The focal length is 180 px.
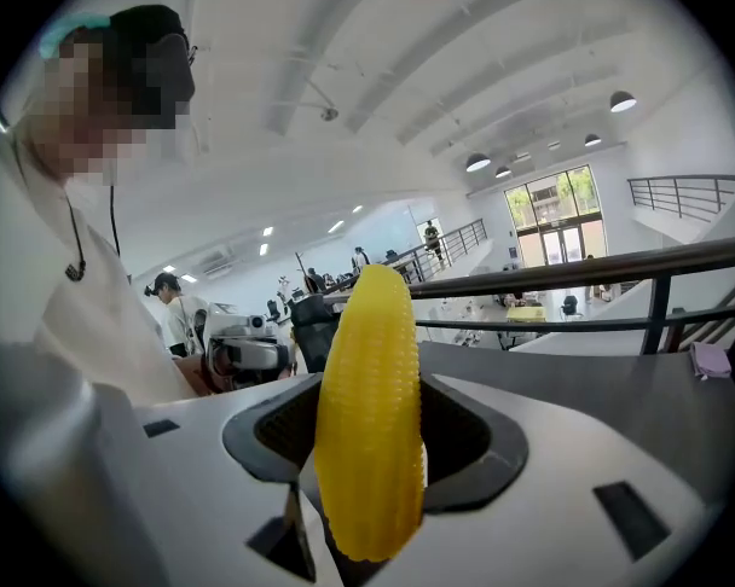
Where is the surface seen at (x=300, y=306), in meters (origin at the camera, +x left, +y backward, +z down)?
(0.431, -1.138, 0.082)

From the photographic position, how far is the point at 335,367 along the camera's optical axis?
0.265 feet

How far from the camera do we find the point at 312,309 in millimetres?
1098

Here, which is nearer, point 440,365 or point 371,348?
point 371,348

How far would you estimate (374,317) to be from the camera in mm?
89

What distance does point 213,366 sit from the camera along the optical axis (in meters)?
0.193

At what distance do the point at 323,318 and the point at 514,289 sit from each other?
96.0cm

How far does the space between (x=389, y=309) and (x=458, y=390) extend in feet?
0.163

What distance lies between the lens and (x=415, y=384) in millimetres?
80

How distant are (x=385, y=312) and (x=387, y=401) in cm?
4.2

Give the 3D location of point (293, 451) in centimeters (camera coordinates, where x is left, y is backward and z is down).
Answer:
(3.2, -6.2, 6.8)

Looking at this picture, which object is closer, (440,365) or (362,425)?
(362,425)

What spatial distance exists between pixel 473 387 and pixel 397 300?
0.056 metres

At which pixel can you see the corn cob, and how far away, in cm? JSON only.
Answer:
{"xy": [370, 348], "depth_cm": 8.2}

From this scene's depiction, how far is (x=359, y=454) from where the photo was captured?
0.062 metres

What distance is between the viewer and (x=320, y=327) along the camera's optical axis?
1.130 metres

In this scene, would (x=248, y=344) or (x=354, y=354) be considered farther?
(x=248, y=344)

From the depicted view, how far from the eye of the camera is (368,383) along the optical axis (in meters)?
0.075
